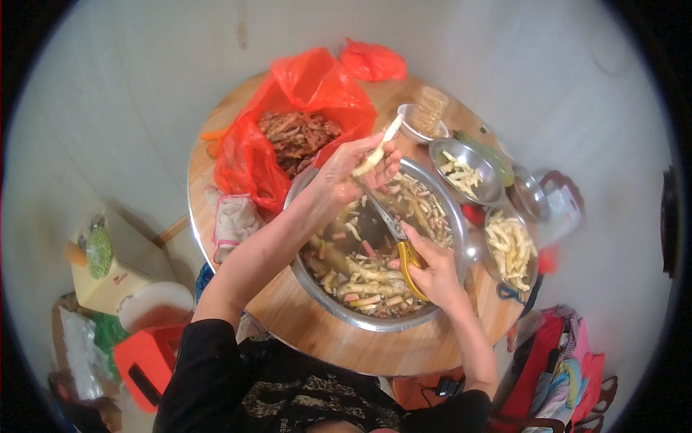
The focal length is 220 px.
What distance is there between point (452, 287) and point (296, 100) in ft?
1.205

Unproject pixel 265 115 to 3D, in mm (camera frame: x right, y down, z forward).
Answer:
(-199, -288, 536)

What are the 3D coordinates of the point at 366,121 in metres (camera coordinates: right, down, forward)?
(0.056, -0.197, 0.406)

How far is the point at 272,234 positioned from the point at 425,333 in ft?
1.252

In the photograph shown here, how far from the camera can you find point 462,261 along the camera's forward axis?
395 mm

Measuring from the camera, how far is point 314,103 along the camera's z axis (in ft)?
0.999

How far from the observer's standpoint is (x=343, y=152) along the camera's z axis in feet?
0.985

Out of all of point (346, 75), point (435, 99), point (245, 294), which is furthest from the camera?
point (435, 99)

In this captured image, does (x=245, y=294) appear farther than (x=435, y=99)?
No

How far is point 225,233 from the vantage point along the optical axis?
39.4cm

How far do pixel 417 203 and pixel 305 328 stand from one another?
0.341 meters

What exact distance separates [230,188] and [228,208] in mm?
68

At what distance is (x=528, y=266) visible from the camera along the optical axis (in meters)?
0.511

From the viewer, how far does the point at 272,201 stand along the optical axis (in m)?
0.419

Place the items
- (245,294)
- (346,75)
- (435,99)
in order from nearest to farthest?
(245,294) < (346,75) < (435,99)

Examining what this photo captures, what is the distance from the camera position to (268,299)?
1.305 feet

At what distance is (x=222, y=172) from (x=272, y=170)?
14.9cm

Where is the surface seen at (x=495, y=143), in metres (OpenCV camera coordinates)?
(0.764, -0.379, 0.837)

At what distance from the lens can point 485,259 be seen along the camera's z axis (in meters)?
0.526

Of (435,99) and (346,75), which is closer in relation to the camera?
(346,75)

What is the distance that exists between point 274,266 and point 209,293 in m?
0.109

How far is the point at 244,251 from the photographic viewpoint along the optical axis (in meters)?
0.290
